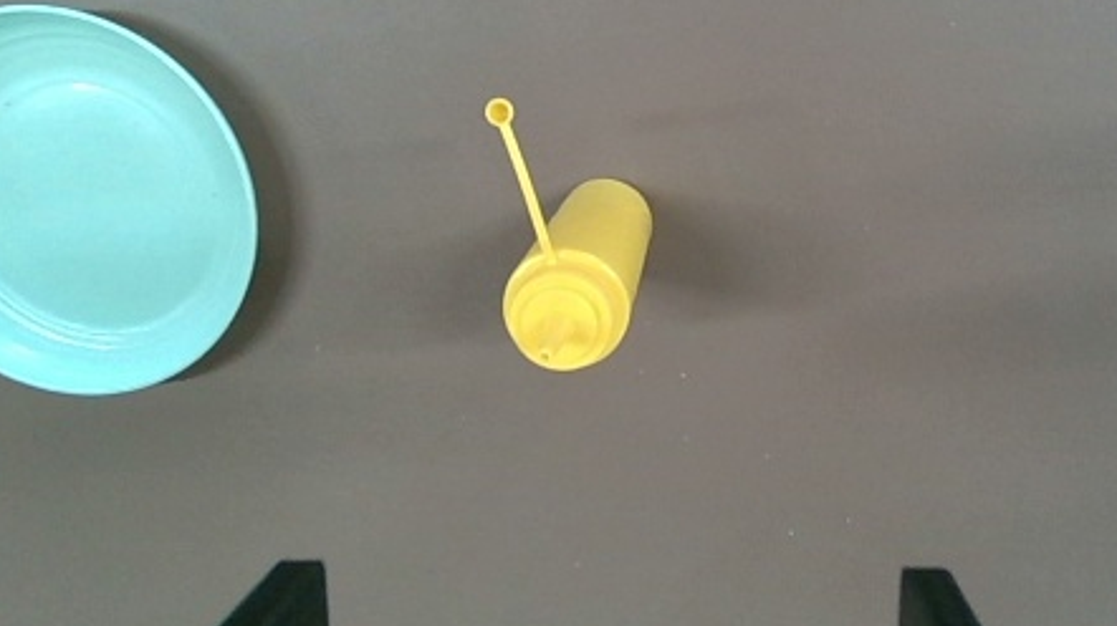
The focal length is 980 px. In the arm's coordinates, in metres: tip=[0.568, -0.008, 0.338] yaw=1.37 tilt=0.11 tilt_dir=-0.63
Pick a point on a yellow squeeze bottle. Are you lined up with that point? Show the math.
Yellow squeeze bottle: pixel (569, 291)
Where the gripper would land: (687, 208)
Error right in the image ≈ -0.038 m
Error up in the image ≈ -0.002 m
Image right, in the arm's axes = (cos(yaw), sin(yaw)) = (cos(1.37), sin(1.37)) = (0.199, 0.980)
Image up, in the arm's axes = (-sin(yaw), cos(yaw)) = (-0.980, 0.199)
Move = error right * image right + error up * image up = -0.038 * (0.199, 0.980) + (-0.002) * (-0.980, 0.199) = (-0.006, -0.038) m
New position = tip + move = (0.568, -0.008) + (-0.006, -0.038) = (0.562, -0.046) m
Distance to move = sqrt((-0.006)^2 + (-0.038)^2) = 0.038 m
Lined up (within 0.02 m)? 0.038 >= 0.02, so no
